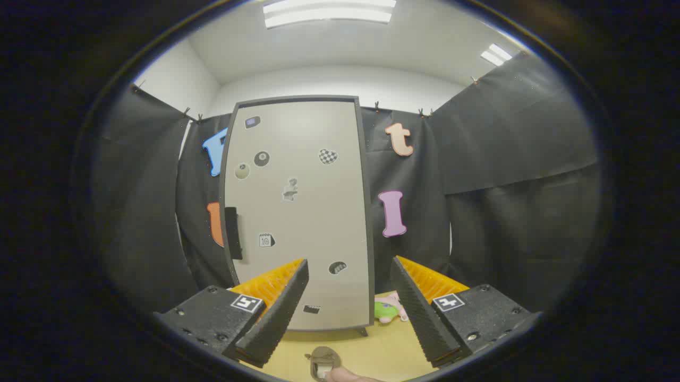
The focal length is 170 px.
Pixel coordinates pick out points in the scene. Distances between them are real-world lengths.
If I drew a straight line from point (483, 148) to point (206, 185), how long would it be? Point (483, 148) and point (206, 185) sit about 63.3 inches from each other.
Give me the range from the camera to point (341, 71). The depth at point (341, 71) is 45.2 inches.
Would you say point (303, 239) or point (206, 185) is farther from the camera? Measured from the camera, the farther of point (303, 239) and point (206, 185) is point (206, 185).
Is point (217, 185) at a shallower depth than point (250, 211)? nope
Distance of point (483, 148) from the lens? The range from the camera to point (483, 148) is 24.0 inches.
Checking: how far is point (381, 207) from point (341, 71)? In the real scene, point (381, 207) and point (341, 71) are separated by 54.0 inches, point to point.
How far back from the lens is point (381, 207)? The camera is separated from point (381, 207) by 39.4 inches.
